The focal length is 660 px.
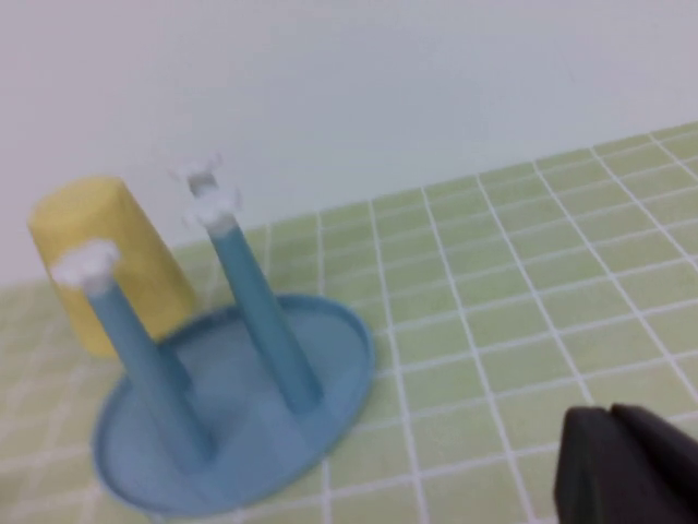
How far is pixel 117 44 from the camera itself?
0.544 m

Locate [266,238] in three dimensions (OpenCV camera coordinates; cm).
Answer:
(-6.9, -3.0, 60.5)

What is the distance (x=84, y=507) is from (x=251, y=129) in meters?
0.330

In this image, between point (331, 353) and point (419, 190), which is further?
point (419, 190)

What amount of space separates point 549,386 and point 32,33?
1.573 feet

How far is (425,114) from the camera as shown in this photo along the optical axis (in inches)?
22.36

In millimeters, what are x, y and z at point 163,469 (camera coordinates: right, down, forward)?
(-108, 121, 402)

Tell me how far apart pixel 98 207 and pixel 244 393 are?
0.497 feet

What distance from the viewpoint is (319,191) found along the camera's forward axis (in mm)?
610

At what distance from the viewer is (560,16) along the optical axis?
52.0cm

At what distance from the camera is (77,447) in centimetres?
44.6

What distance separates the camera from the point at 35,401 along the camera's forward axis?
50.3 cm

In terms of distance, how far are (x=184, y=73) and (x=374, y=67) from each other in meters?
0.159

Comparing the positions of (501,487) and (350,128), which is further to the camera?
(350,128)

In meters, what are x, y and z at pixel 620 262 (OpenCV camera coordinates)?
(0.189, -0.006, 0.451)

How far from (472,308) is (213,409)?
0.186 meters

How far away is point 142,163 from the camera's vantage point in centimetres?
61.0

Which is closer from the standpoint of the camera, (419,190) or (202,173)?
(202,173)

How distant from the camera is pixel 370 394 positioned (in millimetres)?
409

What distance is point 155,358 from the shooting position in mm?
354

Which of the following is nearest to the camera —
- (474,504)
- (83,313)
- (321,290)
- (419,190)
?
(474,504)

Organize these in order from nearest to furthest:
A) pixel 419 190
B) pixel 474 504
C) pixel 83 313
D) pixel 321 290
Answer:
pixel 474 504 < pixel 83 313 < pixel 321 290 < pixel 419 190

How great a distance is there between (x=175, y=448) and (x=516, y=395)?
199 millimetres
